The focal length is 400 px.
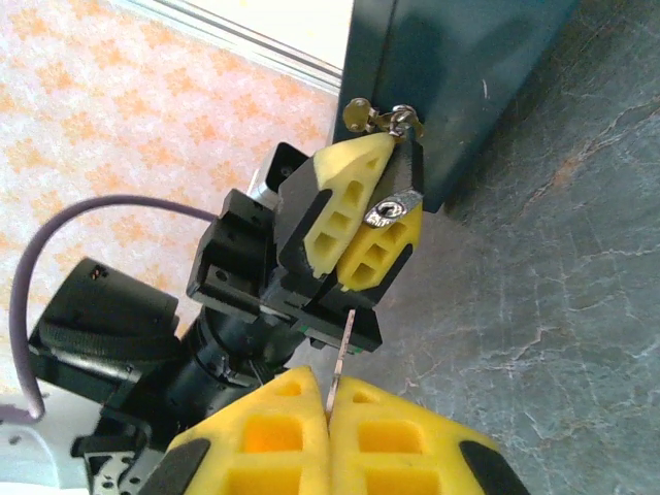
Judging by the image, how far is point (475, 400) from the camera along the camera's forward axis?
192 mm

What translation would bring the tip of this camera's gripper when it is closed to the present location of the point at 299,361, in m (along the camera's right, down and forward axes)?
(-0.043, 0.107, 0.397)

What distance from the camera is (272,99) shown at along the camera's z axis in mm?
783

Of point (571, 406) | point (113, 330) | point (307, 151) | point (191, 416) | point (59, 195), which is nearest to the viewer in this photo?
point (571, 406)

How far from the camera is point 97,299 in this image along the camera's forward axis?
205 millimetres

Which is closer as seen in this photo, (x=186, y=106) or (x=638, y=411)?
(x=638, y=411)

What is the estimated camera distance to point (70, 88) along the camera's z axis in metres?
0.675

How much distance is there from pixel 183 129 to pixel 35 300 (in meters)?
0.370

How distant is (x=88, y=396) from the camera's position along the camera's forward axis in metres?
0.227

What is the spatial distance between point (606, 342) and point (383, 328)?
17.8 centimetres

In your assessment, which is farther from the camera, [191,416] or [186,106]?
[186,106]

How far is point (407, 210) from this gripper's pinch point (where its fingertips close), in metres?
0.094

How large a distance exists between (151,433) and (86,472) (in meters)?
0.047

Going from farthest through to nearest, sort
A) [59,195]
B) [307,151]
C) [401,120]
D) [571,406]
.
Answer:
[307,151] → [59,195] → [401,120] → [571,406]

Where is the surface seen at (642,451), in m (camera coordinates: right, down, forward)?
(0.093, 0.062, 0.120)

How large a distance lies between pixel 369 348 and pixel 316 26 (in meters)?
0.657

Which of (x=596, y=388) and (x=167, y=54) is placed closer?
(x=596, y=388)

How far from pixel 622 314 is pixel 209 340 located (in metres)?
0.186

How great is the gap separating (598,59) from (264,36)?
69.9 cm

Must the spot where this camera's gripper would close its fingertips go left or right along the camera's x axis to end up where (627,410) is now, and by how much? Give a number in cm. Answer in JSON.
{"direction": "right", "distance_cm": 9.3}

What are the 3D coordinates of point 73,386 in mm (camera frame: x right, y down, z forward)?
(-145, 79, 222)

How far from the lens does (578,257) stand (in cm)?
16.0

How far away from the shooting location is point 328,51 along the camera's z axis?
75.5cm

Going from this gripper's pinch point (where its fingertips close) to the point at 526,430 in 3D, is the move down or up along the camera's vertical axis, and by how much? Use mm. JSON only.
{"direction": "down", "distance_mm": 40}

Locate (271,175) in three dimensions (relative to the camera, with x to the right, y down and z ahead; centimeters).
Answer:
(-3.9, -4.2, 25.0)

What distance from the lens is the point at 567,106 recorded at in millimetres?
189

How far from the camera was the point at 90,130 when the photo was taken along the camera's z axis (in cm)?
67.9
